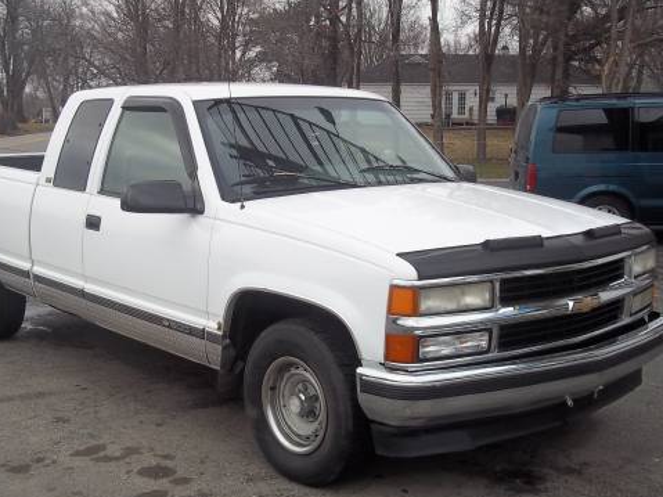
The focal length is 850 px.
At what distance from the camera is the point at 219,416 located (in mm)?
4979

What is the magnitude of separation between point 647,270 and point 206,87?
8.65 feet

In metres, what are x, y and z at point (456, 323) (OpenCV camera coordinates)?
(0.50, 0.30, 3.45)

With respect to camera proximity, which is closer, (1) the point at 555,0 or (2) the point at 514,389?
(2) the point at 514,389

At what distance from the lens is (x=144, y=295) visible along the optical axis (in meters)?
4.73

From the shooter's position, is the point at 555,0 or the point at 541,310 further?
the point at 555,0

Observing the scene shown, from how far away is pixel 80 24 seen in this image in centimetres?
4249

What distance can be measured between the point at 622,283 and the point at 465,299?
1.02 metres

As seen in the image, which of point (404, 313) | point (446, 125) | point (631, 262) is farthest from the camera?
point (446, 125)

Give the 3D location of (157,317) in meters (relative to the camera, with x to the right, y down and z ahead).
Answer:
(-0.95, 0.38, 4.64)

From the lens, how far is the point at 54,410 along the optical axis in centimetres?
507

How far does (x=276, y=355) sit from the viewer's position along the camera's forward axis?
3985mm

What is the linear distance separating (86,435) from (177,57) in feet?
85.3

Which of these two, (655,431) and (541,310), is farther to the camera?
(655,431)

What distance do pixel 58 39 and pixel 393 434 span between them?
50.4 metres

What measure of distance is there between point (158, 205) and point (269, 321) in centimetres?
81

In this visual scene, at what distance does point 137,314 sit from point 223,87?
4.63ft

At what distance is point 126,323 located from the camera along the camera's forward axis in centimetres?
492

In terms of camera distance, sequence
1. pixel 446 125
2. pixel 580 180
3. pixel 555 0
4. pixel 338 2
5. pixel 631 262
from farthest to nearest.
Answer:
1. pixel 446 125
2. pixel 338 2
3. pixel 555 0
4. pixel 580 180
5. pixel 631 262

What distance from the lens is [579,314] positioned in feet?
12.5

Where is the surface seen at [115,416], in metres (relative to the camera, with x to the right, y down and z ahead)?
(-1.27, 0.98, 4.98)

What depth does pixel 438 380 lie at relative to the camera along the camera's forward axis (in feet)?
11.2

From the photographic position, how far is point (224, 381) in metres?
4.37
